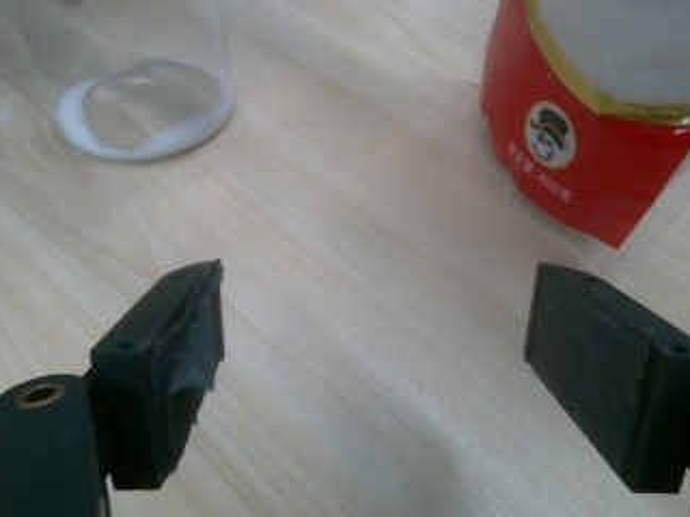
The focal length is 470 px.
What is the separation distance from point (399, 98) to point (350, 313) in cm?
11.9

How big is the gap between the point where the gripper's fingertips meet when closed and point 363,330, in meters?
0.04

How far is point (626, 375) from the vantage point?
0.07 meters

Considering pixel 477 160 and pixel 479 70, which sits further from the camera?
pixel 479 70

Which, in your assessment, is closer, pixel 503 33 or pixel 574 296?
pixel 574 296

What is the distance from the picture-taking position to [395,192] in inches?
7.38

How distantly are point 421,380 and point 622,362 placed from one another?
0.08 m

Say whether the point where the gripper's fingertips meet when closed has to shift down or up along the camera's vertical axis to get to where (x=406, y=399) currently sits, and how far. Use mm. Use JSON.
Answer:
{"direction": "down", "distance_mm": 36}

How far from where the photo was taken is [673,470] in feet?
0.23

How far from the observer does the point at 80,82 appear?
224mm

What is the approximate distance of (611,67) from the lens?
128 millimetres

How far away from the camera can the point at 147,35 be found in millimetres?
251

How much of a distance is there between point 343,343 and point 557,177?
3.61 inches

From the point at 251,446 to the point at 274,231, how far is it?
7.7 centimetres

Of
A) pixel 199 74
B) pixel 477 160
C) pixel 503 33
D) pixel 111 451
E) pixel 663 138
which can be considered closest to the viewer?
pixel 111 451

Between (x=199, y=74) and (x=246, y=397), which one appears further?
(x=199, y=74)

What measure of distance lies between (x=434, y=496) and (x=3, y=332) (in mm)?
143

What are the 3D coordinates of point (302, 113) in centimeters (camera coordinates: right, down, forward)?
(-1.9, -6.7, 21.4)

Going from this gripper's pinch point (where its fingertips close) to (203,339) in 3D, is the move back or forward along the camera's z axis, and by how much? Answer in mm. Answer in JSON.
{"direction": "back", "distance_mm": 28}

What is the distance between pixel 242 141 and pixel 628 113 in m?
0.14

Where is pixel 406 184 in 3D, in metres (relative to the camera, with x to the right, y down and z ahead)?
(0.025, -0.030, 0.191)

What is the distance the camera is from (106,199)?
0.597 ft

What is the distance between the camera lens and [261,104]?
0.714 ft

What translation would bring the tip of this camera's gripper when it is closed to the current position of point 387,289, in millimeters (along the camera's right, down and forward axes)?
(9, 4, 49)

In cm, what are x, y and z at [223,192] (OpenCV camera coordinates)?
(-4.8, -2.6, 18.5)

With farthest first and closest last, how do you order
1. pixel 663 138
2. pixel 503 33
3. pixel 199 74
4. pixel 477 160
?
1. pixel 199 74
2. pixel 477 160
3. pixel 503 33
4. pixel 663 138

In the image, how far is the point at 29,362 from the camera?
0.14 metres
